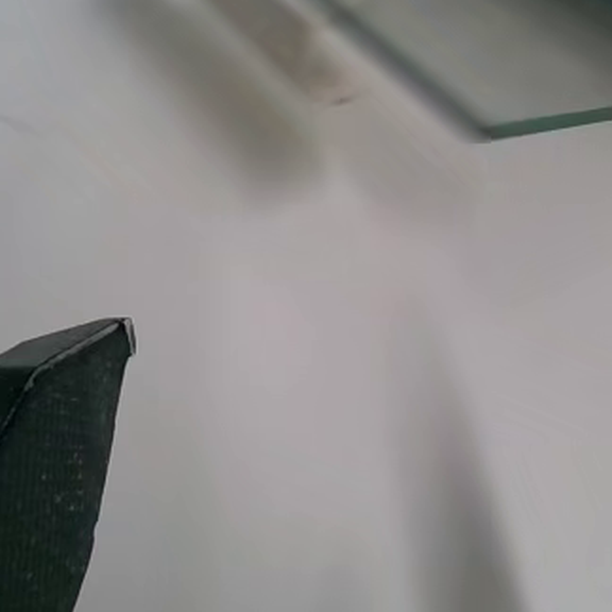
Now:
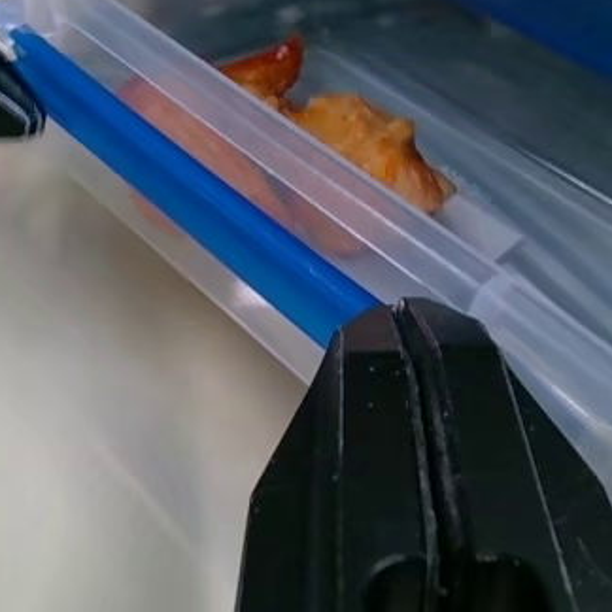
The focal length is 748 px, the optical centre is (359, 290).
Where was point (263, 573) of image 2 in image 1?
on the gripper
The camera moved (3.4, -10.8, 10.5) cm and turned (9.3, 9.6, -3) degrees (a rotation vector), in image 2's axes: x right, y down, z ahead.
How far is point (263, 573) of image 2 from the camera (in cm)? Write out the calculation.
Match in image 1: it moves with the camera, so can't triangulate
Estimated depth ≈ 5.7 cm
